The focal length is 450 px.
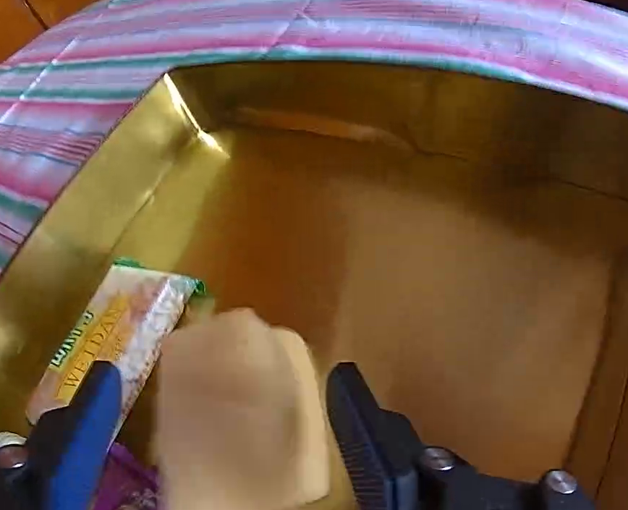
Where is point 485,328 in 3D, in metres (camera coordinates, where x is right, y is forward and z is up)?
(0.071, 0.170, -0.029)

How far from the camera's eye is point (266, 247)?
0.217 meters

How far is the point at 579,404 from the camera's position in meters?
0.144

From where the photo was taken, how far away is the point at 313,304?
0.195 metres

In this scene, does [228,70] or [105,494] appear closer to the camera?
[105,494]

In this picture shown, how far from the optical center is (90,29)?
466 millimetres

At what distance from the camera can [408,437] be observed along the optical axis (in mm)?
87

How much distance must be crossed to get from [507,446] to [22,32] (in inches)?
35.73

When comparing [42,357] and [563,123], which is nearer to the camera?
[563,123]

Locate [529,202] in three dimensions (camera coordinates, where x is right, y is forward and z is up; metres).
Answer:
(0.103, 0.192, 0.024)

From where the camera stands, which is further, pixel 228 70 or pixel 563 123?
pixel 228 70

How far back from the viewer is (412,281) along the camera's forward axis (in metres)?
0.189

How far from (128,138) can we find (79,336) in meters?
0.121

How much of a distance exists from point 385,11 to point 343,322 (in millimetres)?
243

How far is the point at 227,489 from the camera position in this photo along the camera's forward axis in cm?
13.5

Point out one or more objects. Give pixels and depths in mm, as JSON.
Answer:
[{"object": "blurred tan block", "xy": [243, 416], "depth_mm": 149}, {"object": "gold box", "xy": [479, 255], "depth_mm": 187}]

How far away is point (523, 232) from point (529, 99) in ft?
0.190

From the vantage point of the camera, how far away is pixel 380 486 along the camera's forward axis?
75 millimetres
